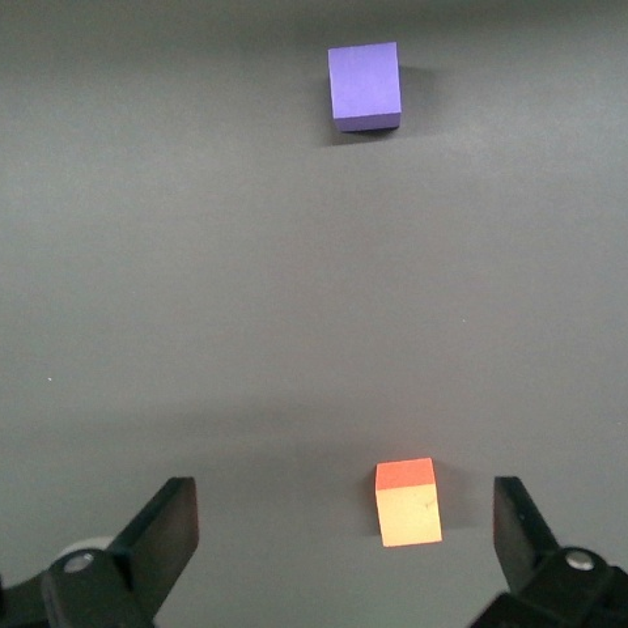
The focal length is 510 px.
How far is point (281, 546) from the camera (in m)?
0.588
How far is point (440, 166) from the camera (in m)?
0.521
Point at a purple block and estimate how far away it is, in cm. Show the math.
Position in the image: (363, 71)
Edges: (332, 90), (398, 84)
Span in pixels = √((398 − 332)² + (90 − 84)²) = 66 px
Real span ≈ 6.1 cm
Depth = focal length × real span ÷ span in pixels = 510 × 6.1 ÷ 66 = 47.1 cm
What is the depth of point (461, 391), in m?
0.553
